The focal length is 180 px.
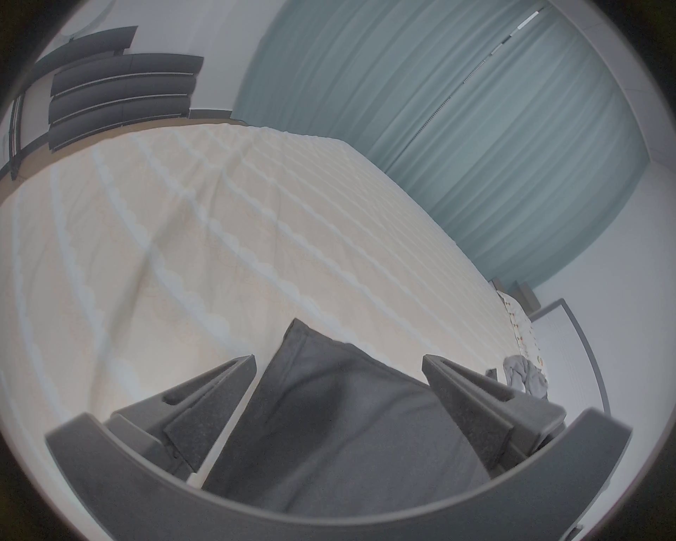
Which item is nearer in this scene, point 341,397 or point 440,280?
point 341,397

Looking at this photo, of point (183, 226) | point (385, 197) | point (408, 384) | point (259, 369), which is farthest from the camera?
point (385, 197)

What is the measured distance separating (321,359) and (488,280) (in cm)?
183.6

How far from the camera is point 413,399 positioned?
18.8cm

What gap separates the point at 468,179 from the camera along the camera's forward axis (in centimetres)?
101.7

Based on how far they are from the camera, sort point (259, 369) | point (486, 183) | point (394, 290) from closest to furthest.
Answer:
point (259, 369), point (394, 290), point (486, 183)

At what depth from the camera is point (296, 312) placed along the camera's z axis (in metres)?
0.186

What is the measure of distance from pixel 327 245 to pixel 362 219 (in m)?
0.165

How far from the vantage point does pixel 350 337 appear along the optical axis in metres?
0.203

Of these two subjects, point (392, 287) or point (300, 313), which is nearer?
point (300, 313)

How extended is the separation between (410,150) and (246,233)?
1.314 metres

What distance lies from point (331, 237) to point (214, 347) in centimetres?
22.8

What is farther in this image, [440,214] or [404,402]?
[440,214]

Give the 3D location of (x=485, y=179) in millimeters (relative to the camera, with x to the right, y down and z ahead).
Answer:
(1023, -631, 965)

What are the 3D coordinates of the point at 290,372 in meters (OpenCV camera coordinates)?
(-0.039, 0.085, 0.139)

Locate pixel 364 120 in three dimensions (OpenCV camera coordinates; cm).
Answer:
(19.3, -106.9, 107.8)

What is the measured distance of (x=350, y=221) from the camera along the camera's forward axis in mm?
367

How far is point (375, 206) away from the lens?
0.522 metres

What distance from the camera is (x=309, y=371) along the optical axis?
5.76 inches

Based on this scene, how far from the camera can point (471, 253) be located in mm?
1283

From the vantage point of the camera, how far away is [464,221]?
1.175 m

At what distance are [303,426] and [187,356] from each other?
10.4 centimetres

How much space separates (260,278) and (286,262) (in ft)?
0.135
